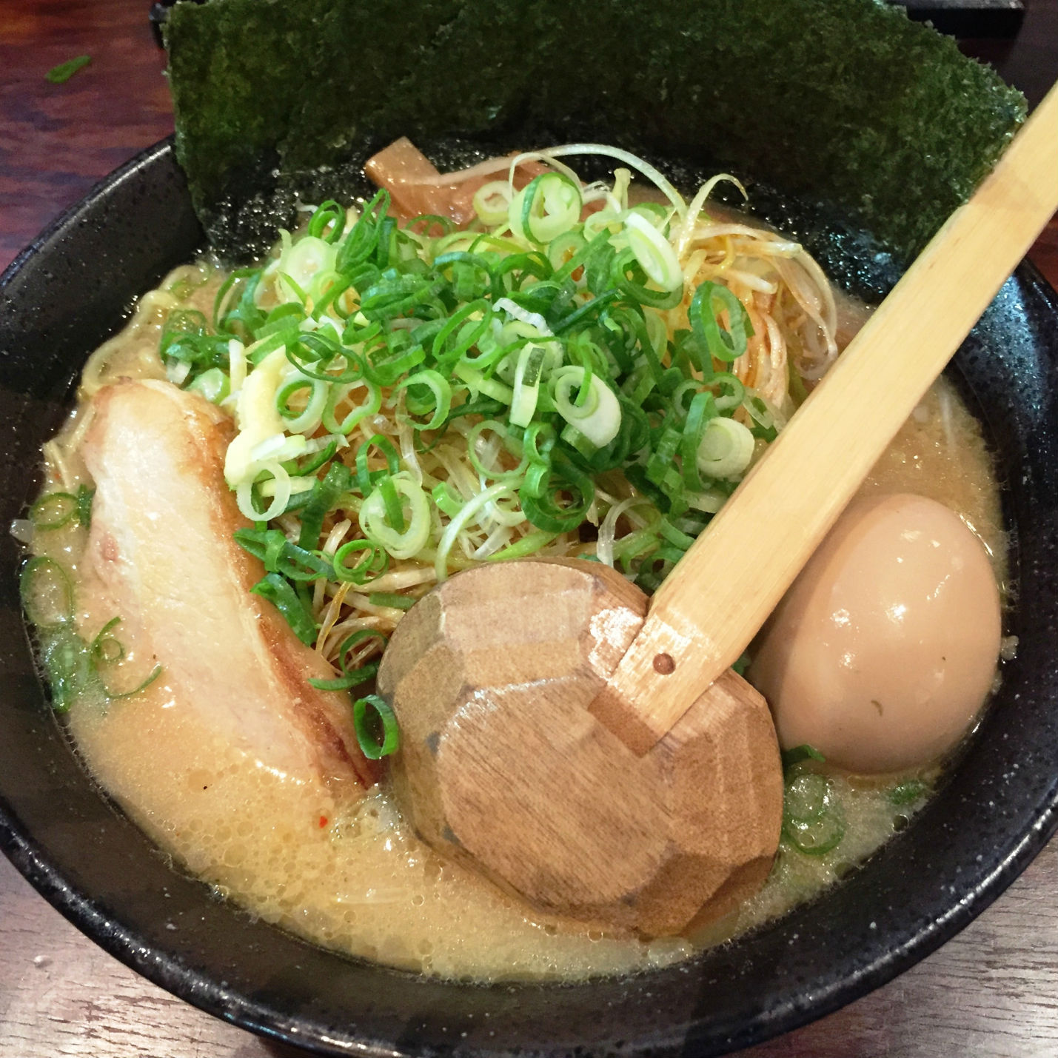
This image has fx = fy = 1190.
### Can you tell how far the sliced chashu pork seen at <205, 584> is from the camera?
9.1 inches.

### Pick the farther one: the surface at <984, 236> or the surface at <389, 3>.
The surface at <389, 3>.

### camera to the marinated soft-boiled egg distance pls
8.6 inches.

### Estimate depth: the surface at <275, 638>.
9.0 inches.

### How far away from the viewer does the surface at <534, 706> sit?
7.9 inches.

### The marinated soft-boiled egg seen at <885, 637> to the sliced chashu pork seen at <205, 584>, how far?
5.1 inches.

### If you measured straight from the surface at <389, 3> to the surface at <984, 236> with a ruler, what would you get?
5.6 inches.

